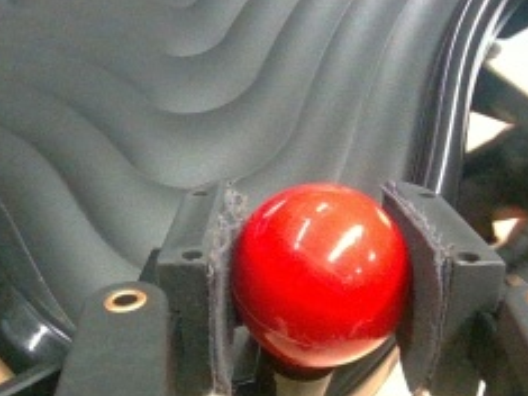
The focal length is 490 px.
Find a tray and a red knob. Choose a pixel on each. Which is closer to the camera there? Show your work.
Tray: at (126, 73), depth: about 18.7 cm
Red knob: at (320, 273), depth: about 7.8 cm
Comparison: 7.8 < 18.7
Closer: red knob
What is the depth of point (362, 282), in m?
0.079
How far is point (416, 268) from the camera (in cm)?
8.4
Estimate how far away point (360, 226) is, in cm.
8.3
